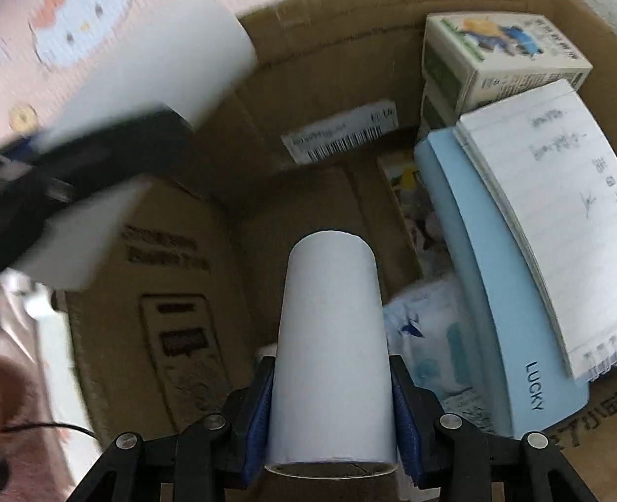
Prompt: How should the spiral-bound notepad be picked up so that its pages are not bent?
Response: Grip it gently across its thickness.

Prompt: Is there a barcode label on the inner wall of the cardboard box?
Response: Yes, a white label with a barcode is attached to the inner wall of the box.

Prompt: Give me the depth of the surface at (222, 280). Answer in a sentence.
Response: In this image, the depth of the surface at (222, 280) is roughly 21.5cm.

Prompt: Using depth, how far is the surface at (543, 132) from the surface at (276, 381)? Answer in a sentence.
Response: The surface at (543, 132) and the surface at (276, 381) sit about 14.3cm from each other.

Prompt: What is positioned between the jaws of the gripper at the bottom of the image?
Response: A white cylindrical object.

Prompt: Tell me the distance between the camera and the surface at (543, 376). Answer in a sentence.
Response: Looking through the camera, the surface at (543, 376) is about 8.6cm away.

